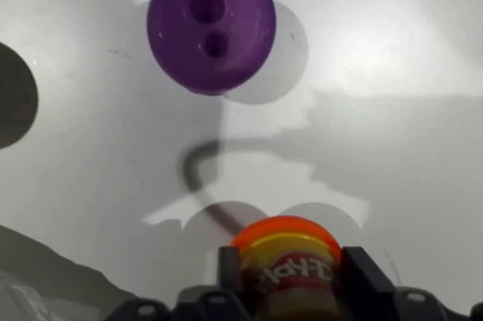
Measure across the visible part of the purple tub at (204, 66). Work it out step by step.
Real size ≈ 4.5 cm
Edges: (148, 37), (274, 37)
Size in pixels = 274 − 148 = 126 px
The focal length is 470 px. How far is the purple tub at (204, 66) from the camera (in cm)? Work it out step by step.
Distance from the camera = focal length × real size ÷ size in pixels = 470 × 4.5 ÷ 126 = 16.8 cm
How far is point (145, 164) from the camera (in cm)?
23.1
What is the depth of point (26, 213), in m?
0.238
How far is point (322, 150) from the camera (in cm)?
23.0
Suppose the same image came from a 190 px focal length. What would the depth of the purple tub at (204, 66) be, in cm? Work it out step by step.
Distance from the camera = focal length × real size ÷ size in pixels = 190 × 4.5 ÷ 126 = 6.8 cm
